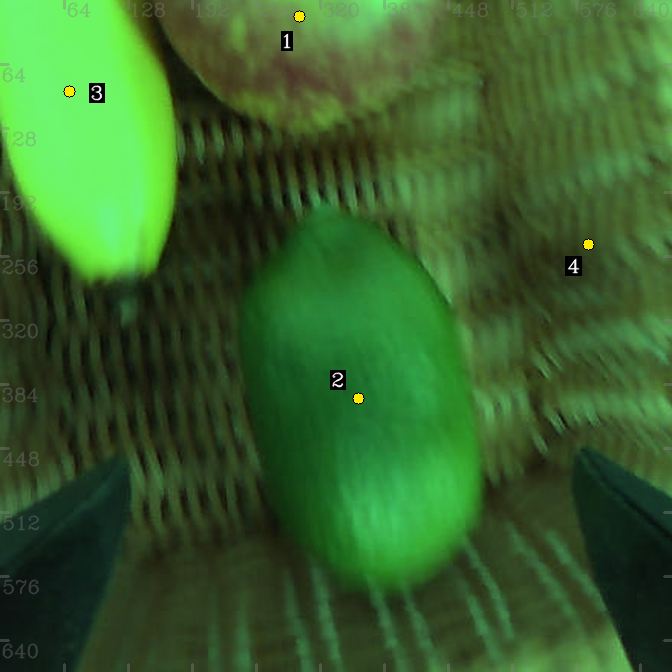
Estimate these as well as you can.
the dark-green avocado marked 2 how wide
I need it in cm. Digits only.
5
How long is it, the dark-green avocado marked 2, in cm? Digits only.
9
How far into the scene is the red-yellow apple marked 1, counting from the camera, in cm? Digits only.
14
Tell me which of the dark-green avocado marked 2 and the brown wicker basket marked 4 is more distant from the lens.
brown wicker basket
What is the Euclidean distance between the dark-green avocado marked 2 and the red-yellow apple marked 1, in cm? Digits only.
8
